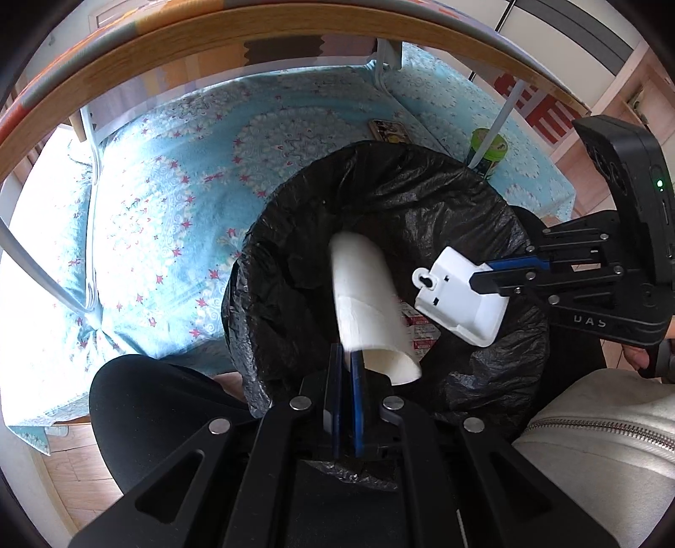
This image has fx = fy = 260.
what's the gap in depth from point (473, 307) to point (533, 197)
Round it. 31 centimetres.
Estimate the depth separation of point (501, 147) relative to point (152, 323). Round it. 11 centimetres.
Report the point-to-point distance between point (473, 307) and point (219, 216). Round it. 30 centimetres.
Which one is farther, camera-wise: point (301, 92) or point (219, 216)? Point (301, 92).
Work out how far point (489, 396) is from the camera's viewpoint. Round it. 17 centimetres.
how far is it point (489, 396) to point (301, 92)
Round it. 55 centimetres.
